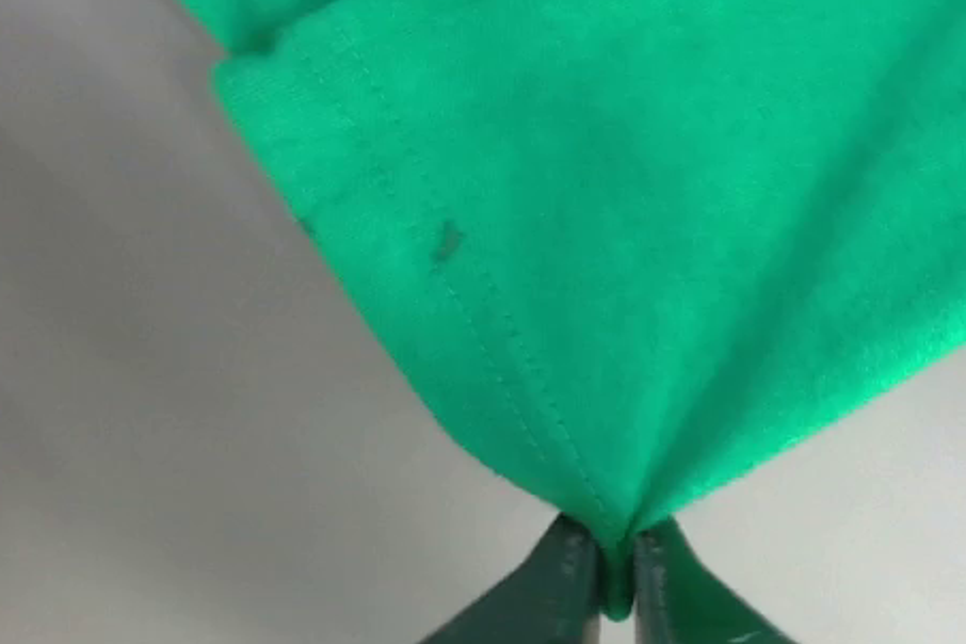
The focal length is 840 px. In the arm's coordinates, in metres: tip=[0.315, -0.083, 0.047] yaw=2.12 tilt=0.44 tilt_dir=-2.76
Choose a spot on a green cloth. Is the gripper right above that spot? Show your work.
Green cloth: at (657, 173)
Going straight down, the gripper lands at: (615, 518)
Offset right in the image ≈ 0.009 m
Offset up in the image ≈ 0.058 m
Image right, in the arm's axes = (cos(yaw), sin(yaw)) = (cos(2.12), sin(2.12)) = (-0.522, 0.853)
Image up, in the arm's axes = (-sin(yaw), cos(yaw)) = (-0.853, -0.522)
Move = offset right · image right + offset up · image up = 0.009 · (-0.522, 0.853) + 0.058 · (-0.853, -0.522) = (-0.054, -0.023) m
Target = tip + move = (0.315, -0.083) + (-0.054, -0.023) = (0.261, -0.106) m
Distance to move = √((-0.054)² + (-0.023)²) = 0.059 m
Lined up (within 0.02 m)? 0.059 ≥ 0.02, so no
